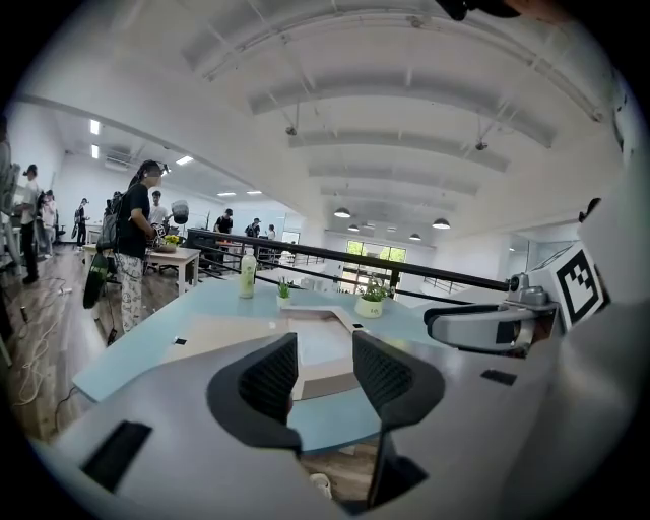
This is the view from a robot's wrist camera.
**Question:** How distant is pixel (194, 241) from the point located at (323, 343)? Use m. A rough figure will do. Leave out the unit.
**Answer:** 2.7

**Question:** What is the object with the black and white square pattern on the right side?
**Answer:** A printed fiducial marker

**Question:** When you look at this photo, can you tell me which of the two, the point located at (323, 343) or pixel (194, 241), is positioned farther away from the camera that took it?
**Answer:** pixel (194, 241)

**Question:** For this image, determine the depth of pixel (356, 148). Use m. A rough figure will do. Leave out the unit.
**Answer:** 3.5

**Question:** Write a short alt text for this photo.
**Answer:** A gripper's wide-angle view of a light blue table with small potted plants and a bottle, with people standing in a large white room behind it.

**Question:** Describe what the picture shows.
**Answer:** Two dark gripper jaws point toward an open, pale box-like tray on a light blue table, beside a black railing in a bright hall where several people are standing.

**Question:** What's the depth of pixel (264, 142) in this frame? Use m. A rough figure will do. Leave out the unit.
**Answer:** 2.9

